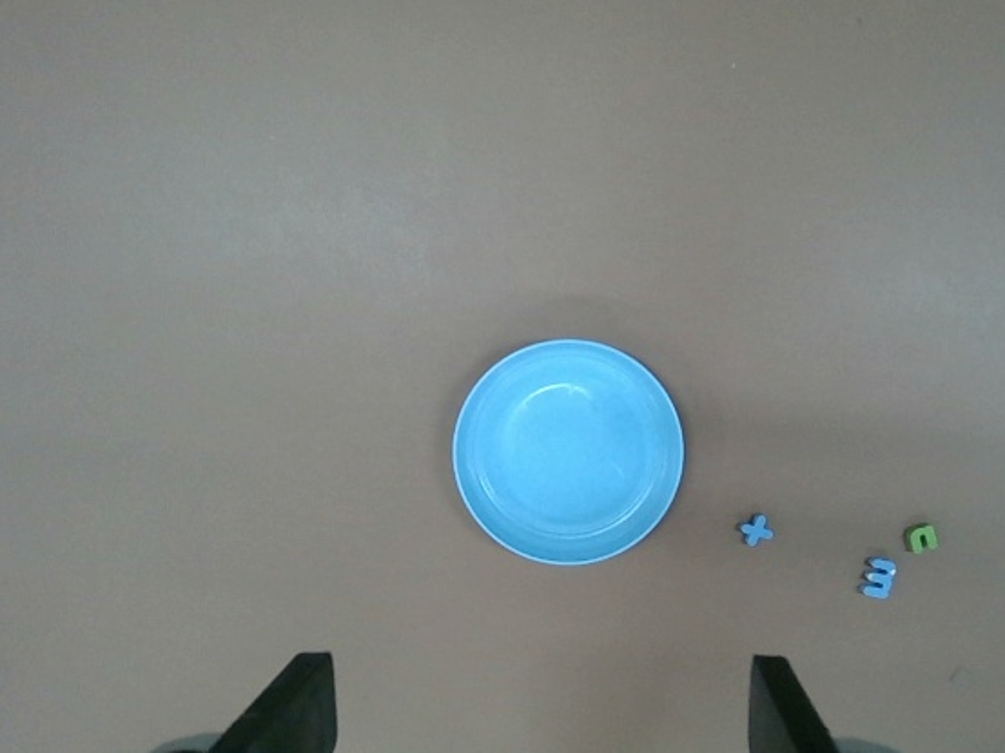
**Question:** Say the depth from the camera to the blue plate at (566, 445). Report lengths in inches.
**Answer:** Estimated at 24.8 inches.

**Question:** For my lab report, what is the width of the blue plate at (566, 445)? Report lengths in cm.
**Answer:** I'd say 19.9 centimeters.

